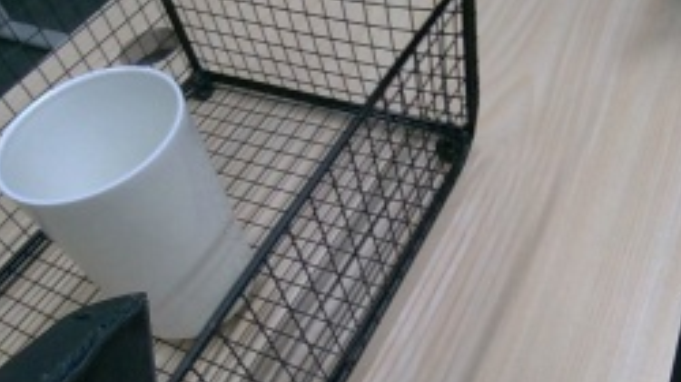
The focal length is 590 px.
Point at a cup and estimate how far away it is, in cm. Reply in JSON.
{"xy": [121, 184], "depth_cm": 19.3}
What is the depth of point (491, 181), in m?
0.318
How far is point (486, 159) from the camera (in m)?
0.328
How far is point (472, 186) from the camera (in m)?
0.318
